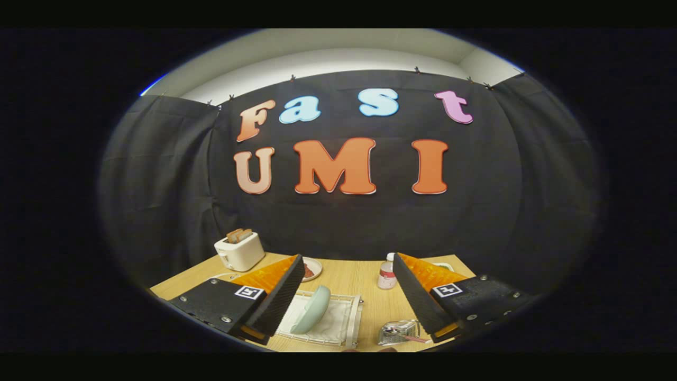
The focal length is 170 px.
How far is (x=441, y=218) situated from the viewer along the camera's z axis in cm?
63.3

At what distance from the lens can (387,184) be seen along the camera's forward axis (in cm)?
65.7

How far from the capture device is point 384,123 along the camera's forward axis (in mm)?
626

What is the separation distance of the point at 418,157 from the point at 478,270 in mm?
716

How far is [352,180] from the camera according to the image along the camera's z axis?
68.0 cm

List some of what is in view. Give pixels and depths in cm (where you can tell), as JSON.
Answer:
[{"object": "counter", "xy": [365, 280], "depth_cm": 56.8}, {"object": "pale blue plate", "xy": [311, 309]}, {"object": "clear basket", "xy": [399, 332]}, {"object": "toaster", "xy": [239, 250], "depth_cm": 53.0}, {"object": "dish rack", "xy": [349, 323], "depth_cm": 33.8}]

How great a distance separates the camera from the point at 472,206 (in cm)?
59.7

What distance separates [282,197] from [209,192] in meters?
0.530

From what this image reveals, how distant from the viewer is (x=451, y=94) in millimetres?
547

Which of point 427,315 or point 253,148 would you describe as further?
point 253,148

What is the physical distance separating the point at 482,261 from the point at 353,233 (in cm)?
68.8

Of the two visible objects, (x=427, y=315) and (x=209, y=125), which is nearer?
(x=427, y=315)

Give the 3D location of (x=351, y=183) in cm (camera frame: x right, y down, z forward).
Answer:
(3.6, -6.1, 68.2)

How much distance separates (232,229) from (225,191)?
258 millimetres

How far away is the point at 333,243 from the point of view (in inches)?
28.86

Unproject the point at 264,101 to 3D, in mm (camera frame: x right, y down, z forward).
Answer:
(-414, -580, 711)

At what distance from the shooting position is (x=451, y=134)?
0.580 meters

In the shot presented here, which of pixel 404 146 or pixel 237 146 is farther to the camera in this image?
pixel 237 146
